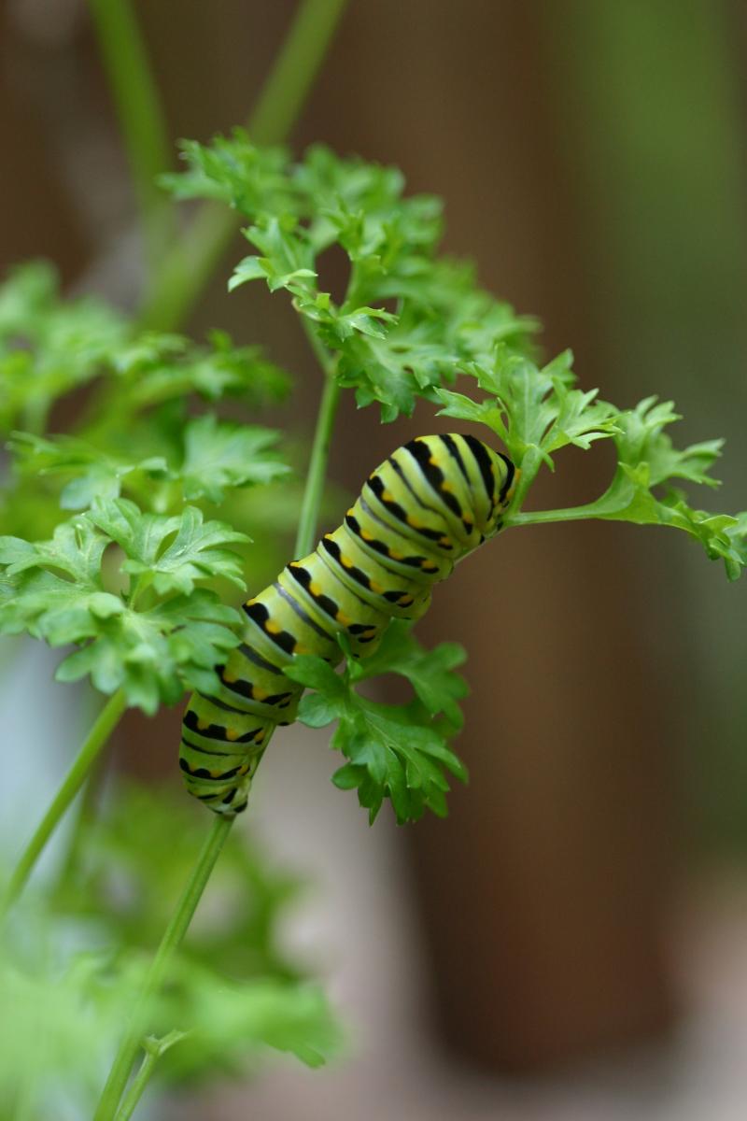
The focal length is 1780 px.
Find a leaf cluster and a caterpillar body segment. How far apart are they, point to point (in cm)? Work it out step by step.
Leaf cluster: pixel (384, 260), depth: about 17.2 cm
Caterpillar body segment: pixel (344, 599), depth: about 15.2 cm
Offset in the image plane: about 3.2 cm
Depth offset = 17.2 - 15.2 = 2.0 cm
Total distance = sqrt(offset in the image plane^2 + depth offset^2) = sqrt(3.2^2 + 2.0^2) = 3.8 cm
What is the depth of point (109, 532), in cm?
15.4
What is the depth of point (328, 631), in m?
0.15
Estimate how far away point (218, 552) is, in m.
0.15
